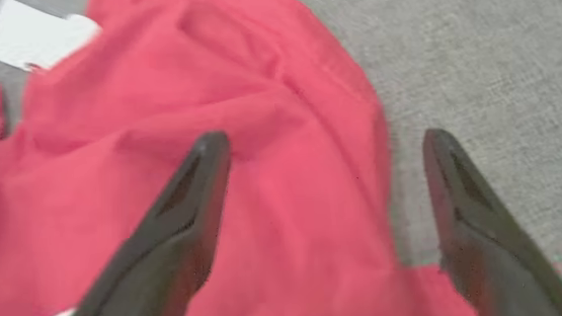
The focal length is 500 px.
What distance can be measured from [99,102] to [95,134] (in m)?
0.012

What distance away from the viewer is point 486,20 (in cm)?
17.2

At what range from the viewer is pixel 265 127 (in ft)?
0.519

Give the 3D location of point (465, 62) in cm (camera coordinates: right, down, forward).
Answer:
(6.6, -3.4, 16.9)

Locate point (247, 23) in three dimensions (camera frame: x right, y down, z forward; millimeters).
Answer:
(-12, -50, 183)

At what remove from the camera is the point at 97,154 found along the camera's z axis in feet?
0.536

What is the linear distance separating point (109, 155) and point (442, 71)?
115 mm

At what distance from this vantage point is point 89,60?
18.7 centimetres

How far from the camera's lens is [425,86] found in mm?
170

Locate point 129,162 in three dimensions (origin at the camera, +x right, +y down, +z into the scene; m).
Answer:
(-0.047, 0.001, 0.160)

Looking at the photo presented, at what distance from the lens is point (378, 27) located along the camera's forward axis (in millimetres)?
181

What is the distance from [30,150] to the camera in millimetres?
186

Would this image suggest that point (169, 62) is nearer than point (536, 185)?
No

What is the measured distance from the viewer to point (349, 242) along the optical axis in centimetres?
14.2

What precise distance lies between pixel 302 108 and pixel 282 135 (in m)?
0.011

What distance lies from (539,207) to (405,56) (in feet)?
0.223

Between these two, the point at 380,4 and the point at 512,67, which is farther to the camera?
the point at 380,4

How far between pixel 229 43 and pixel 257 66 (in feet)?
0.047

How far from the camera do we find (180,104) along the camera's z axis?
0.557 feet

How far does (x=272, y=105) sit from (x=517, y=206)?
3.28 inches
